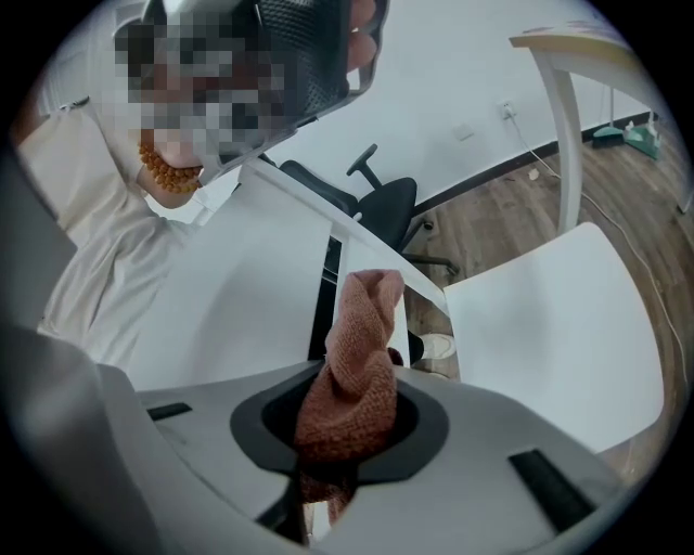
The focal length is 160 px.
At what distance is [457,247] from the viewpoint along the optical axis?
2.721ft

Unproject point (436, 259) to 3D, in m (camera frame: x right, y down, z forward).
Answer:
(0.469, -0.101, 0.781)

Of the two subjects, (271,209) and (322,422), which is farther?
(271,209)

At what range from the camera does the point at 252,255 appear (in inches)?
4.35

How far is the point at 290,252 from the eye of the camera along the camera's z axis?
5.24 inches

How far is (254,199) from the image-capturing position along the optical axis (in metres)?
0.13

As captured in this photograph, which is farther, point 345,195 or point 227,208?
point 345,195

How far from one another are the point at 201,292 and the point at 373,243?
0.20 meters

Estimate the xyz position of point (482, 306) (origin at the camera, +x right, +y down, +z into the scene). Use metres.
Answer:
(0.289, 0.057, 0.288)

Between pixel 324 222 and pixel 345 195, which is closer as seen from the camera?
pixel 324 222

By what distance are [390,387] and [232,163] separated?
0.15 m

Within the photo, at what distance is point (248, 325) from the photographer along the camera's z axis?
9.3cm

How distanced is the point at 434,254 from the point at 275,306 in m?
1.03

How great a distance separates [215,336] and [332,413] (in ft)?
0.25

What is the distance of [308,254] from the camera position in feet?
0.47

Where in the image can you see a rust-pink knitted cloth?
[355,357]

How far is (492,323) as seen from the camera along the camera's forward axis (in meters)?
0.26

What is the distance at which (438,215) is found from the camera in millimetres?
1014
